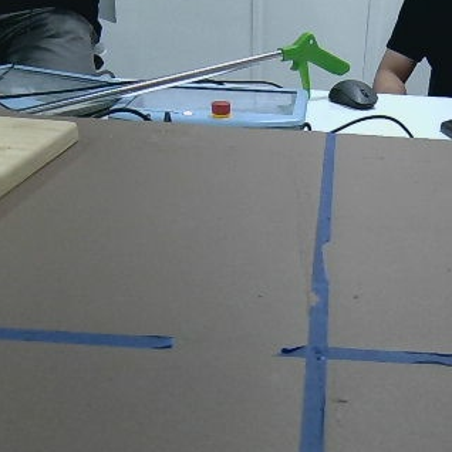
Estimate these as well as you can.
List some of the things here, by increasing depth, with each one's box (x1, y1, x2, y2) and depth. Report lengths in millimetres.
1. green reacher grabber tool: [21, 33, 350, 114]; 1200 mm
2. black computer mouse: [328, 80, 378, 109]; 1222 mm

